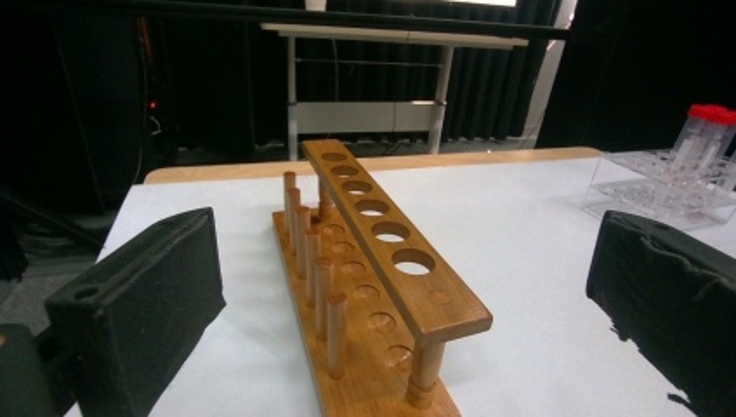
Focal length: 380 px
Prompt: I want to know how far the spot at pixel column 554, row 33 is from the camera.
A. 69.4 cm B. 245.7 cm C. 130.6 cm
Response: C

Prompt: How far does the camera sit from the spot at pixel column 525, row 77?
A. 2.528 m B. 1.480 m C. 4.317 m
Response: A

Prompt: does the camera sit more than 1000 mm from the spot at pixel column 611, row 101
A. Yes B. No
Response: A

